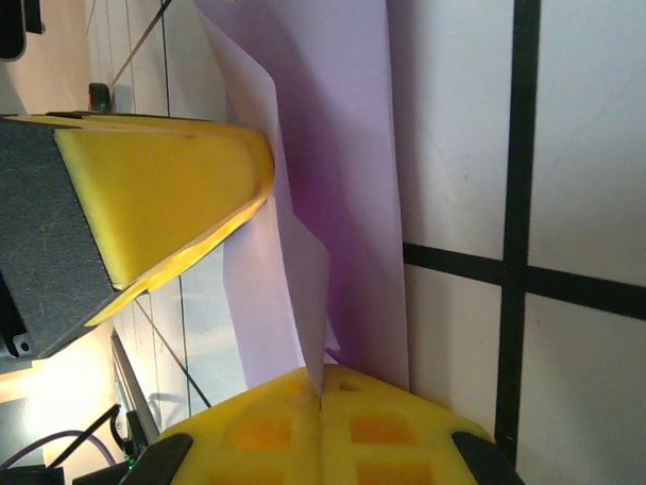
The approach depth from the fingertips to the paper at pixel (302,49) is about 38 mm.
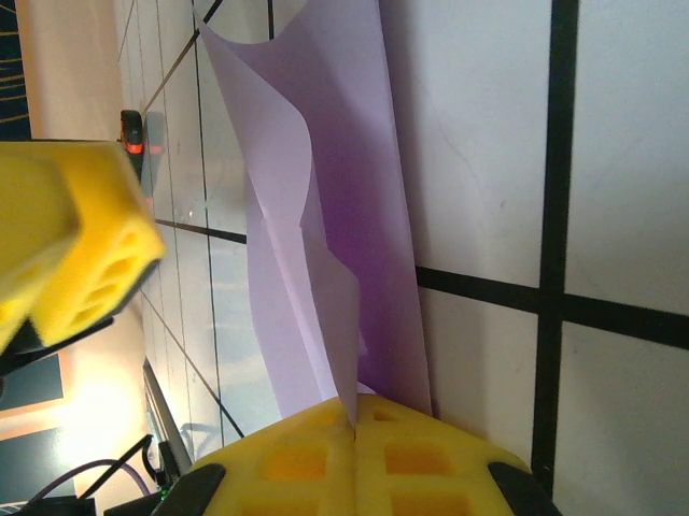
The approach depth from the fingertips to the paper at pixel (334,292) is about 11 mm.
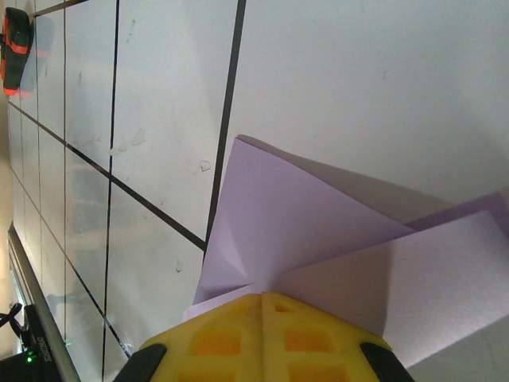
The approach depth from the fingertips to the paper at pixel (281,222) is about 9 mm.
